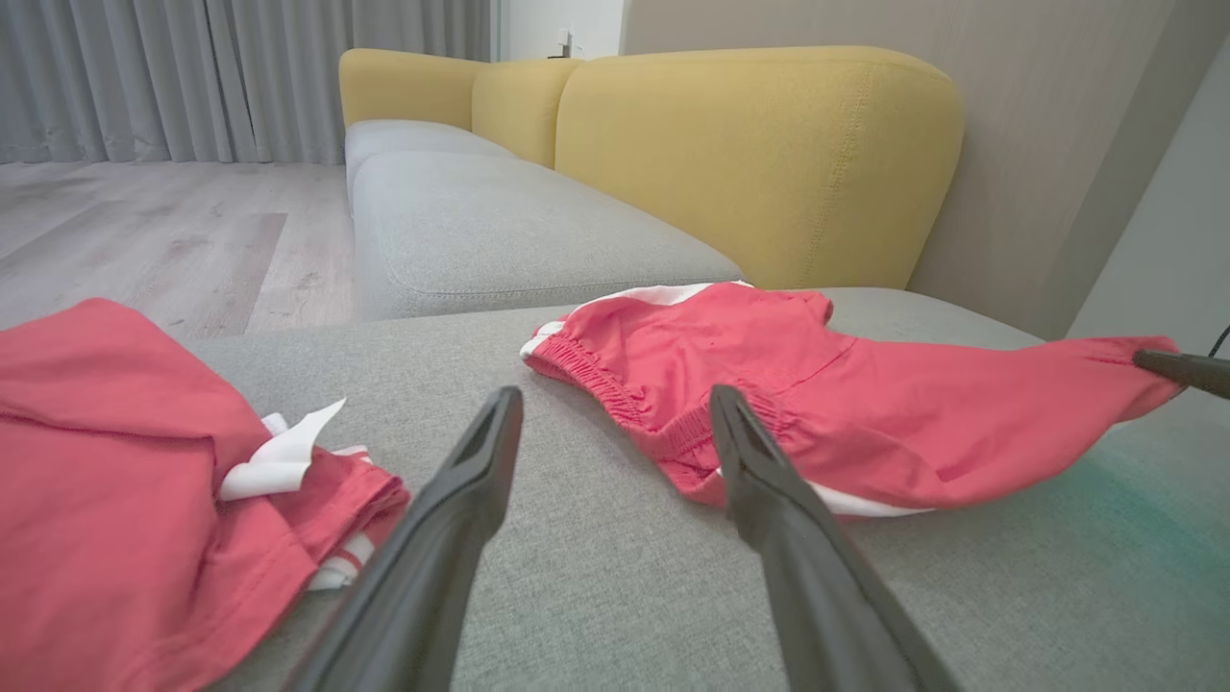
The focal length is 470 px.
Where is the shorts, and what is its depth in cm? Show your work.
Pixel: (817, 394)
Edge pixels: (534, 371), (1098, 438)
Apparent span = √((1098 - 534)² + (438 - 371)²) = 568 px
Physical span ≈ 30.6 cm
Depth = focal length × physical span / apparent span = 470 × 30.6 / 568 = 25.3 cm
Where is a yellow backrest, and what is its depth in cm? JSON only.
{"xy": [758, 154], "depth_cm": 77.6}
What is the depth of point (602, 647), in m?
0.16
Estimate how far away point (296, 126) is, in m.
2.83
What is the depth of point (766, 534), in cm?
7.8
